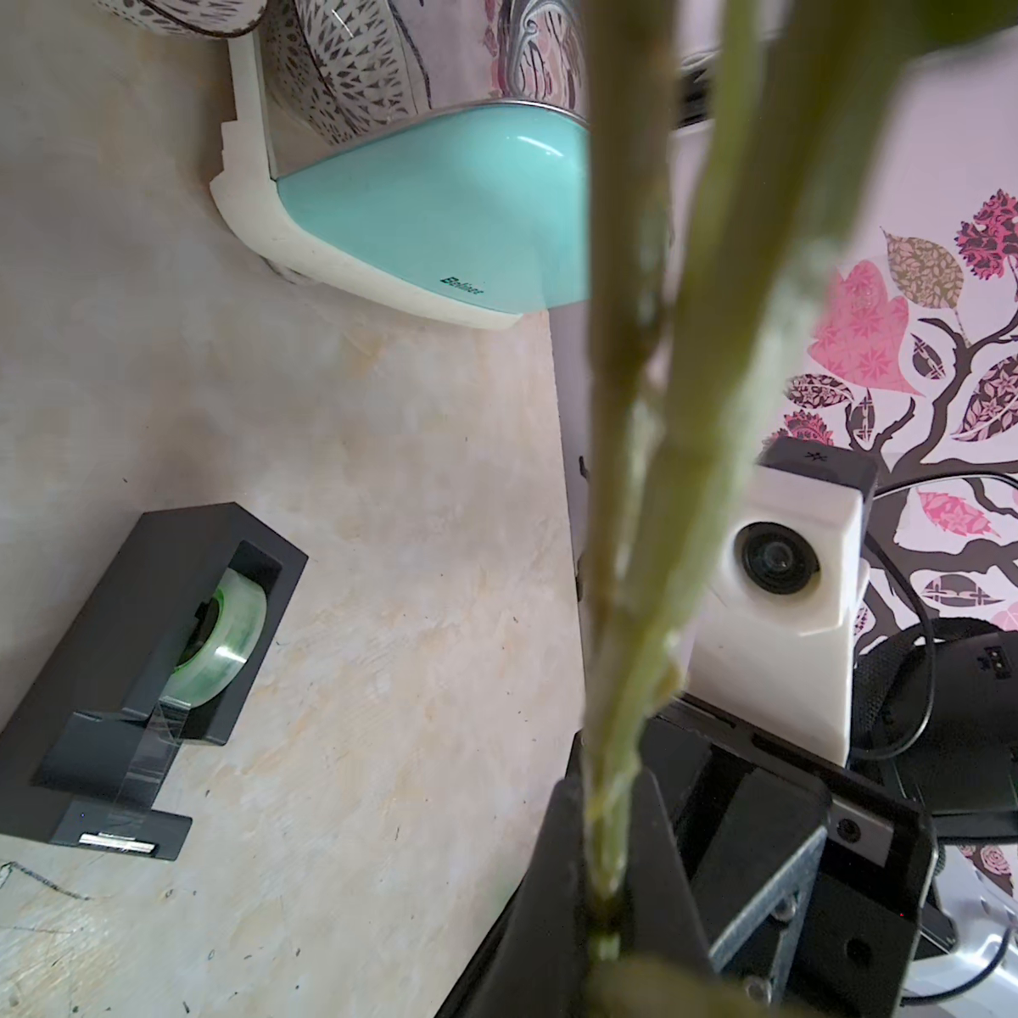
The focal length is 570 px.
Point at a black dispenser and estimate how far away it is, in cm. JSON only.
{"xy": [125, 688], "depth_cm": 19.0}
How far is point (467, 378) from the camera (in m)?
0.50
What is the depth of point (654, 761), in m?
0.15
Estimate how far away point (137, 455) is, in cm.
24.7
